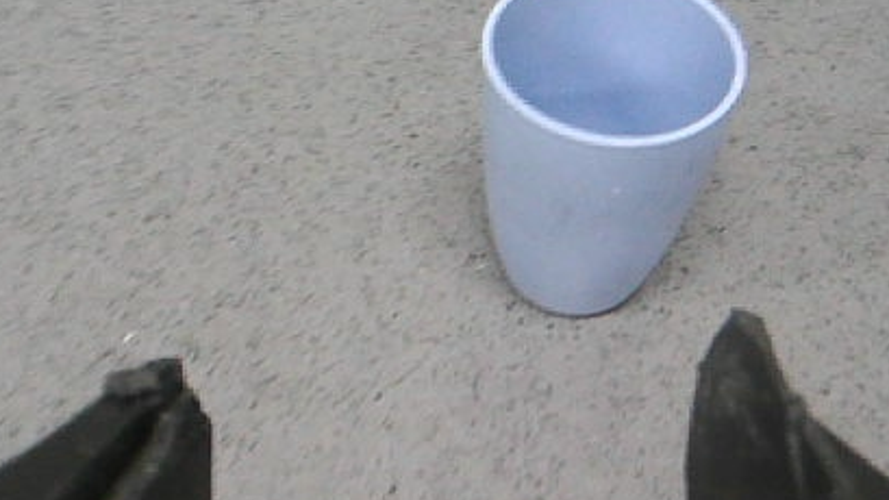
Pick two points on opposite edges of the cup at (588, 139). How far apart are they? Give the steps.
Actual size ~ 7.1 cm
Opposite edges: (483, 139), (722, 139)
Size in pixels = 722 - 483 = 239 px
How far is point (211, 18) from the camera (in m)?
0.481
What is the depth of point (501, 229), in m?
0.360
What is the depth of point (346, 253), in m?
0.399
